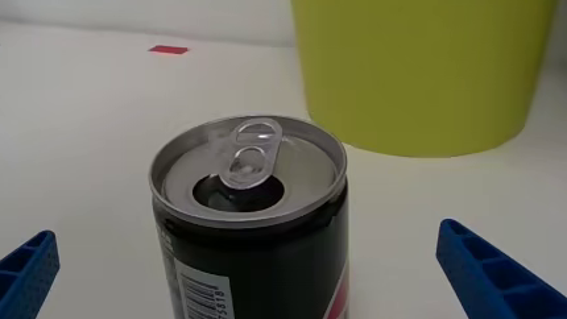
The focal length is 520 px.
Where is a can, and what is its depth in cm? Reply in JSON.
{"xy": [253, 240], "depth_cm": 11.9}
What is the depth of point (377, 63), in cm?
30.4
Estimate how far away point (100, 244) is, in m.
0.274
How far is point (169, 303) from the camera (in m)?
0.231
